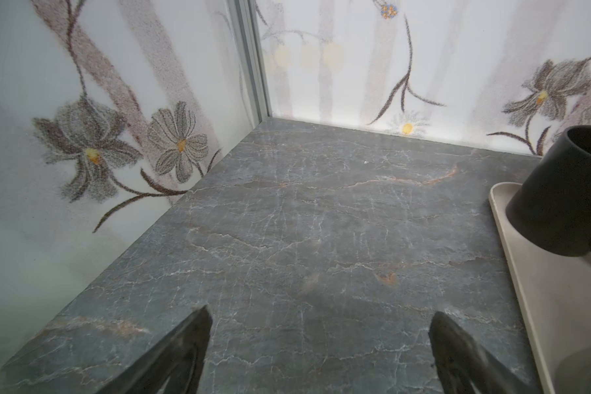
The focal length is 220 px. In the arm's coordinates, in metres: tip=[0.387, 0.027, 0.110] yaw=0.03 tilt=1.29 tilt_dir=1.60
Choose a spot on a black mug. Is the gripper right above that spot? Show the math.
Black mug: at (567, 209)
Where the gripper would land: (320, 376)
Offset right in the image ≈ 0.232 m
Offset up in the image ≈ 0.104 m
Image right, in the arm's axes = (cos(yaw), sin(yaw)) = (cos(0.03), sin(0.03)) = (1.000, 0.030)
Image up, in the arm's axes = (-sin(yaw), cos(yaw)) = (-0.030, 1.000)
Move = offset right × image right + offset up × image up = 0.232 × (1.000, 0.030) + 0.104 × (-0.030, 1.000) = (0.229, 0.111) m
Goal = tip + move = (0.387, 0.027) + (0.229, 0.111) = (0.616, 0.138) m
Length of the move = √(0.229² + 0.111²) = 0.254 m
Lined up (within 0.02 m)? 0.254 ≥ 0.02, so no
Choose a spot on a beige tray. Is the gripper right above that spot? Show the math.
Beige tray: at (571, 293)
Where the gripper would land: (320, 376)
Offset right in the image ≈ 0.230 m
Offset up in the image ≈ 0.053 m
Image right, in the arm's axes = (cos(yaw), sin(yaw)) = (cos(0.03), sin(0.03)) = (1.000, 0.030)
Image up, in the arm's axes = (-sin(yaw), cos(yaw)) = (-0.030, 1.000)
Move = offset right × image right + offset up × image up = 0.230 × (1.000, 0.030) + 0.053 × (-0.030, 1.000) = (0.228, 0.060) m
Goal = tip + move = (0.387, 0.027) + (0.228, 0.060) = (0.615, 0.087) m
Length of the move = √(0.228² + 0.060²) = 0.236 m
Lined up (within 0.02 m)? 0.236 ≥ 0.02, so no
